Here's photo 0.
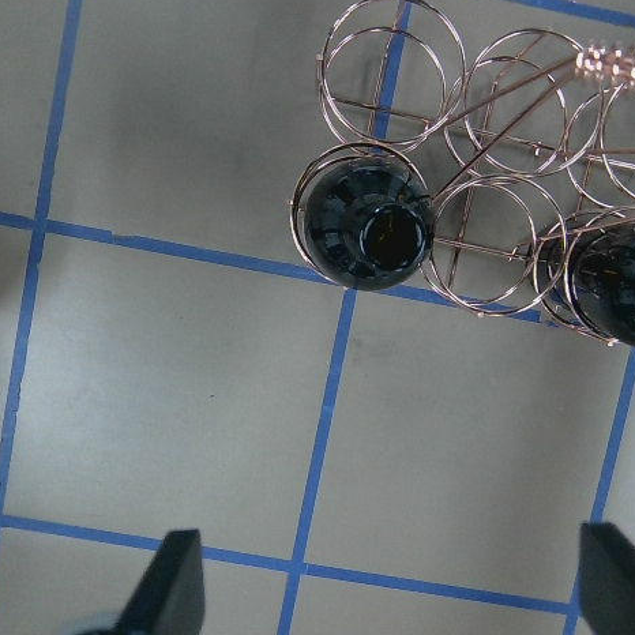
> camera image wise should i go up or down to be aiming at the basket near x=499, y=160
Up.
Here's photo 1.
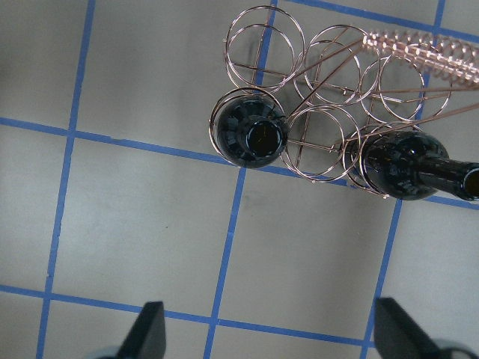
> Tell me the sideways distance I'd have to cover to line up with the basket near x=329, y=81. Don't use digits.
Eleven centimetres right.
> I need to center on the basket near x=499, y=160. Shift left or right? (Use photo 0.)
Right.
